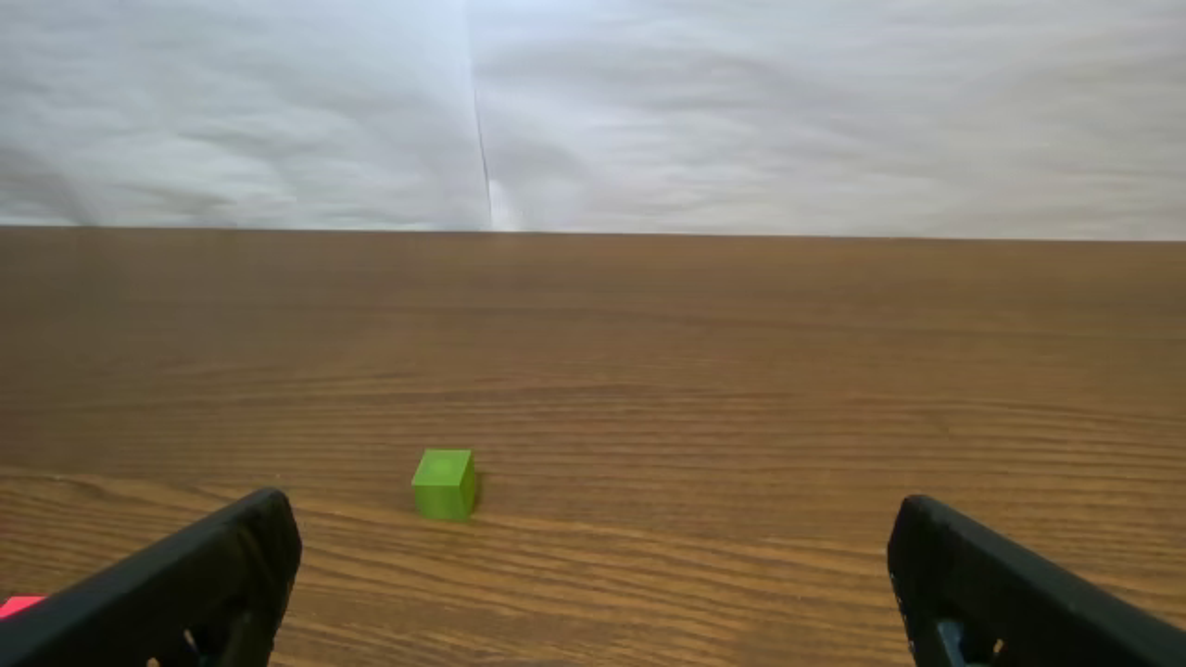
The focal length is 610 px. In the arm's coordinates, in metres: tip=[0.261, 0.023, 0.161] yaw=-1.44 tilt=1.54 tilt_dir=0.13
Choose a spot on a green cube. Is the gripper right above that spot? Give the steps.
Green cube: pixel (447, 478)
Where the gripper would land: below the image
Error right in the image ≈ -0.086 m
Error up in the image ≈ 0.171 m
Image right, in the arm's axes = (cos(yaw), sin(yaw)) = (cos(-1.44), sin(-1.44)) = (0.130, -0.991)
Image up, in the arm's axes = (-sin(yaw), cos(yaw)) = (0.991, 0.130)
Move = error right × image right + error up × image up = -0.086 × (0.130, -0.991) + 0.171 × (0.991, 0.130) = (0.158, 0.107) m
Goal = tip + move = (0.261, 0.023) + (0.158, 0.107) = (0.419, 0.130) m
Distance to move = √(0.158² + 0.107²) = 0.191 m
Lined up (within 0.02 m)? 0.191 ≥ 0.02, so no
